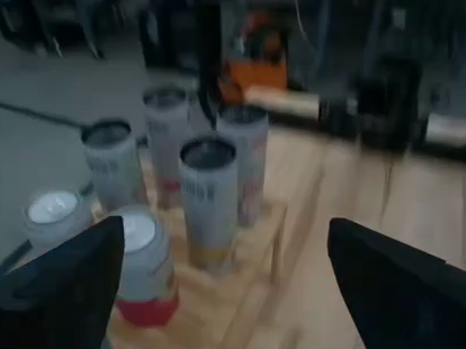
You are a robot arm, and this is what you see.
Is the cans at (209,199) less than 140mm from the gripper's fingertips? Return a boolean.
false
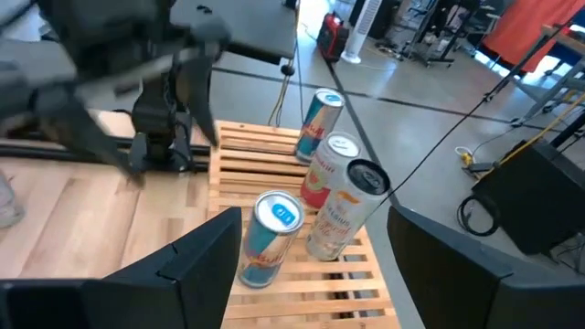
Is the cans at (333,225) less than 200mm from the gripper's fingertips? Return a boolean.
false
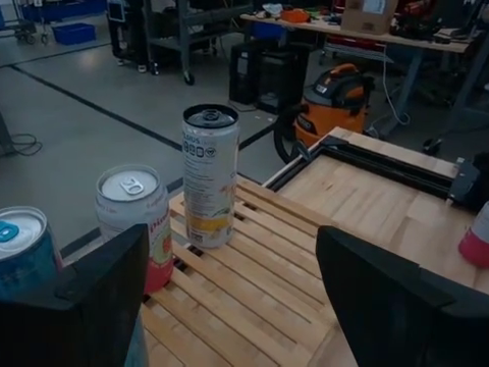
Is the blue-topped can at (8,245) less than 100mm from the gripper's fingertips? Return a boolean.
false
